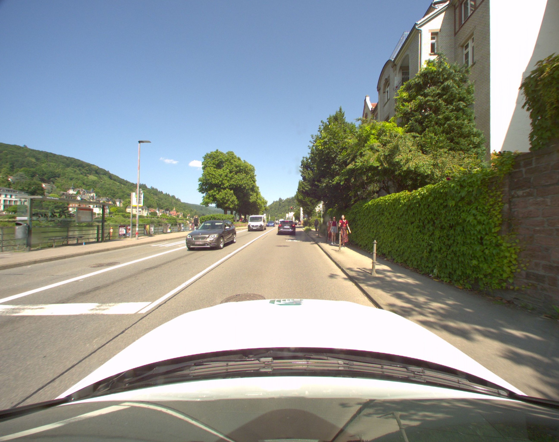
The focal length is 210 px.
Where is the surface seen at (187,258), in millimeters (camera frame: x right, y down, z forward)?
(-3718, 1488, 8093)

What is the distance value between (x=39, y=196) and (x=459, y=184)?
15.6m

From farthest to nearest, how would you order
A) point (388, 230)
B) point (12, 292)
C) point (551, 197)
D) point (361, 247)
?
1. point (361, 247)
2. point (388, 230)
3. point (12, 292)
4. point (551, 197)

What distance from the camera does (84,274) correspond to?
19.4 feet

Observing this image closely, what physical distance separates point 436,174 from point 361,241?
4250mm

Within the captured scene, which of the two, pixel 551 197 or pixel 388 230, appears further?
pixel 388 230

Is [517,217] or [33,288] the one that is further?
[33,288]

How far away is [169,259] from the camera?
8002 millimetres

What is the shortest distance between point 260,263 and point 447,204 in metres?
5.44

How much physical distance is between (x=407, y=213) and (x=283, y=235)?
14289 mm

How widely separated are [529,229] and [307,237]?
15289mm

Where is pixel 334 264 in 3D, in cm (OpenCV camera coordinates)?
(171, 150, 704)

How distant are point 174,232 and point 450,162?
24028 millimetres

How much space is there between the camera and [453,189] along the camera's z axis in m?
4.65

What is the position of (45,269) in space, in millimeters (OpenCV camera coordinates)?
(-7558, 1551, 6647)

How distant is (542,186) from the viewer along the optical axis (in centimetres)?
316

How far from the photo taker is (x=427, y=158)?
7957 millimetres

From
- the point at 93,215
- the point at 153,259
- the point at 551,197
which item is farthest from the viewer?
the point at 93,215

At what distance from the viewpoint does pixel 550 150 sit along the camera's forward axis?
305 centimetres

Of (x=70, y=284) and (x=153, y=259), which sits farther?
(x=153, y=259)

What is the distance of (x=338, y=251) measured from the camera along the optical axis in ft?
30.0

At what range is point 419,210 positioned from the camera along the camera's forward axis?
5.87 metres

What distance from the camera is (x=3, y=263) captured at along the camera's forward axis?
22.1ft
